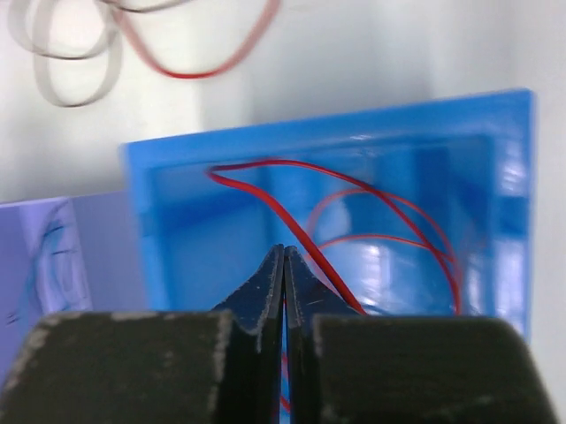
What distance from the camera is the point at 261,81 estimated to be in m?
0.240

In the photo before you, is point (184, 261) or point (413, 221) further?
point (413, 221)

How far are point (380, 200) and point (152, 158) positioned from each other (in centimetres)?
14.0

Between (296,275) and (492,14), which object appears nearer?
(296,275)

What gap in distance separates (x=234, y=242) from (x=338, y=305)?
13.9cm

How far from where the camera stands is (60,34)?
0.296 meters

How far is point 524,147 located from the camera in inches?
3.89

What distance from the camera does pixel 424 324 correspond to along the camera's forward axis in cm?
3.4

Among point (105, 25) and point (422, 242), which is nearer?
point (422, 242)

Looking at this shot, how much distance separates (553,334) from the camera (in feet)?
0.665

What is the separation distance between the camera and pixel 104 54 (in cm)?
28.3

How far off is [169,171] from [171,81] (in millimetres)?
140

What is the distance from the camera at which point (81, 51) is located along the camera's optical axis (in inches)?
11.47

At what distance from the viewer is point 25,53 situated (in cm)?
31.5

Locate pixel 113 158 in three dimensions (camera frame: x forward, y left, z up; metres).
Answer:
(0.299, 0.151, 0.048)

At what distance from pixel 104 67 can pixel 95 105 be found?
1.30 inches

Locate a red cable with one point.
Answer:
(265, 200)

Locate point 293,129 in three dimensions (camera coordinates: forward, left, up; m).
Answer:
(0.125, -0.002, 0.031)
